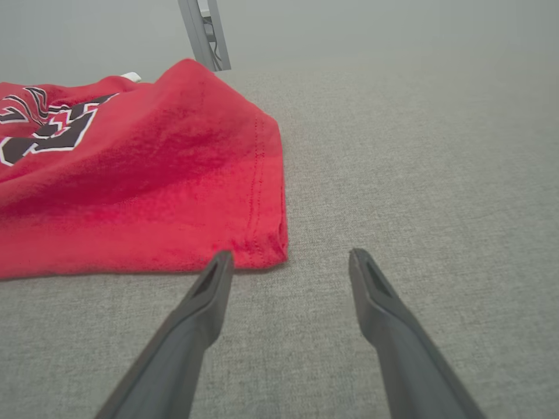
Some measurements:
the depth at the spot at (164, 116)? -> 16.1cm
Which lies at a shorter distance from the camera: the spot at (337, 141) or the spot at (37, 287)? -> the spot at (37, 287)
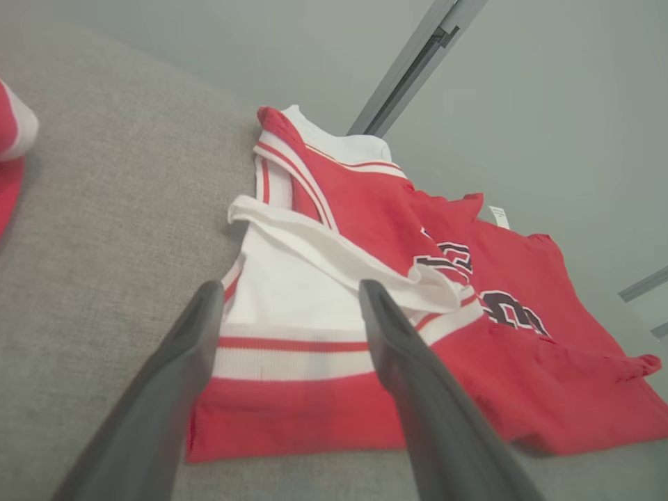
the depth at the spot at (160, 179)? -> 16.8cm
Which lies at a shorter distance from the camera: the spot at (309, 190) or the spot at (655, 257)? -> the spot at (309, 190)
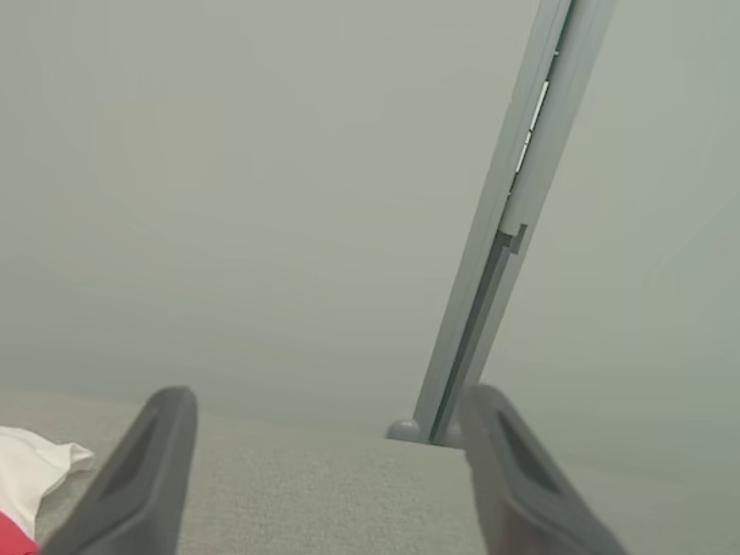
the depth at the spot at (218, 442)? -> 42.7cm
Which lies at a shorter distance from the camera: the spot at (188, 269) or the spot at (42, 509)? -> the spot at (42, 509)
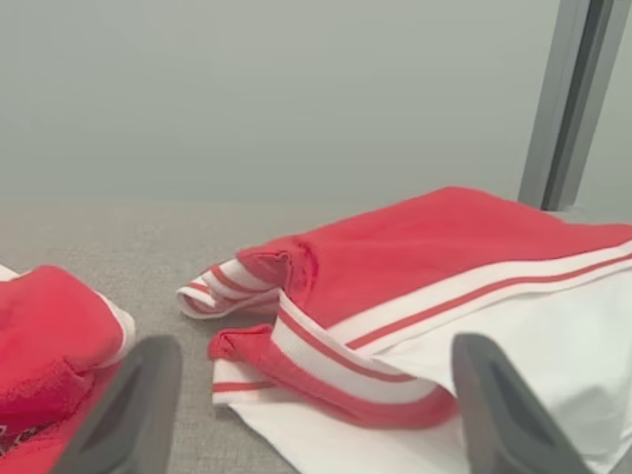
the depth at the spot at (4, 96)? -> 73.2cm
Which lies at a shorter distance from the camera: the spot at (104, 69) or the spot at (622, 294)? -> the spot at (622, 294)
